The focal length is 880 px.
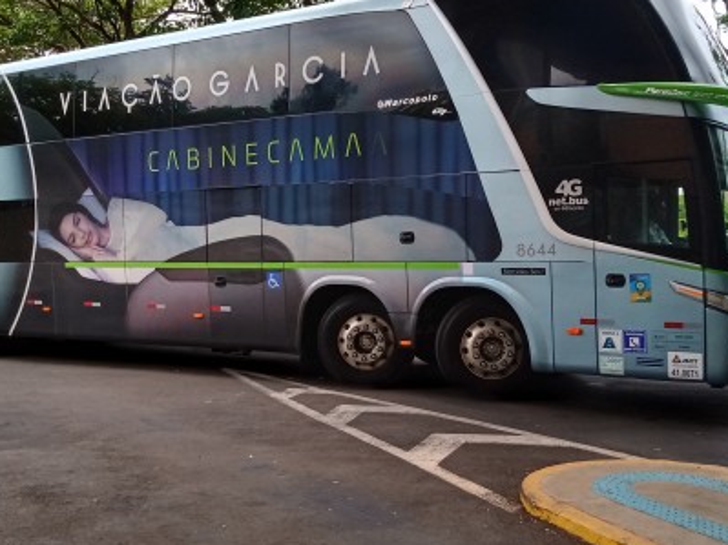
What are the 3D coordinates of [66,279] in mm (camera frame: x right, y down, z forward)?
(-4318, 106, 12610)

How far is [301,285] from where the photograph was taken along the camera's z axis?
10375 mm

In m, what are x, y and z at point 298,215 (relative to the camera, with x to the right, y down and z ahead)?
(-0.78, -0.67, 10.39)

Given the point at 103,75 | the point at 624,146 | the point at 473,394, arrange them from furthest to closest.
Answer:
the point at 103,75 → the point at 473,394 → the point at 624,146

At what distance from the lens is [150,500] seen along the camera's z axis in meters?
5.77

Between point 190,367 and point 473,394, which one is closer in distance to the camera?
point 473,394

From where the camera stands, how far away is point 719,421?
332 inches

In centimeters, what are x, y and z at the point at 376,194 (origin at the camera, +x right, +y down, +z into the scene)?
(14, -87, 978)

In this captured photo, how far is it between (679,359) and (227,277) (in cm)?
550

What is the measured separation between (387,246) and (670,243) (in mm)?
3019

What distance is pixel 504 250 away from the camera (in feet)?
29.4

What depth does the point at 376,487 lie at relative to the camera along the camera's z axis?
6048mm

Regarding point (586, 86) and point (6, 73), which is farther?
point (6, 73)

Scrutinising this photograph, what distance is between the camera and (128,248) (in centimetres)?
1193

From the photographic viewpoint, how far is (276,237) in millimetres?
10589

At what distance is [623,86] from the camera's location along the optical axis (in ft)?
27.0

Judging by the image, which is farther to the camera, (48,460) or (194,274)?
(194,274)

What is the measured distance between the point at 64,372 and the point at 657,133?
8292mm

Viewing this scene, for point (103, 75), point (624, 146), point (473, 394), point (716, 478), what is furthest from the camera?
point (103, 75)

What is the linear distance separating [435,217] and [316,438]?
2923mm

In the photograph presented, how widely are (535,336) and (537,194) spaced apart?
142cm

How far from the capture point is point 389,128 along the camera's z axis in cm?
970

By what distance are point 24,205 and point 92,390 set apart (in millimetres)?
3984
